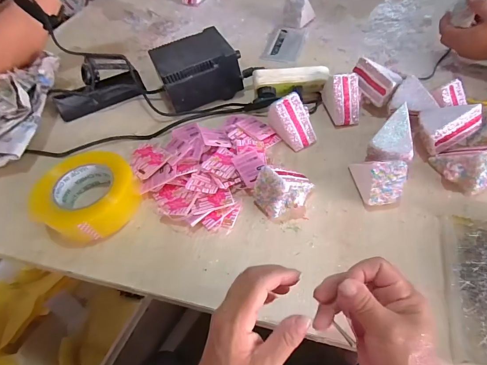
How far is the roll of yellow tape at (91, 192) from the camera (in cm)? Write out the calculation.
Edges: (28, 200), (141, 200)
Real span: about 16.3 cm
Apparent span = 141 - 28 = 113 px
Focal length: about 300 px
Depth = focal length * real span / apparent span = 300 * 16.3 / 113 = 43.3 cm
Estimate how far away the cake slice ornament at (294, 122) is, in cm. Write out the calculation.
Edges: (278, 99), (306, 148)
Real span: about 9.6 cm
Apparent span = sqrt((306 - 278)^2 + (148 - 99)^2) = 56 px
Depth = focal length * real span / apparent span = 300 * 9.6 / 56 = 51.4 cm
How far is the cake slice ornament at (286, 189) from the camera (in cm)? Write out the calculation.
Edges: (254, 185), (305, 204)
Real span: about 7.9 cm
Apparent span = sqrt((305 - 254)^2 + (204 - 185)^2) = 54 px
Depth = focal length * real span / apparent span = 300 * 7.9 / 54 = 43.9 cm
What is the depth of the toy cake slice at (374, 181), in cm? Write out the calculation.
Edges: (348, 169), (407, 169)
Real span: about 8.7 cm
Apparent span = 407 - 348 = 59 px
Depth = focal length * real span / apparent span = 300 * 8.7 / 59 = 44.2 cm
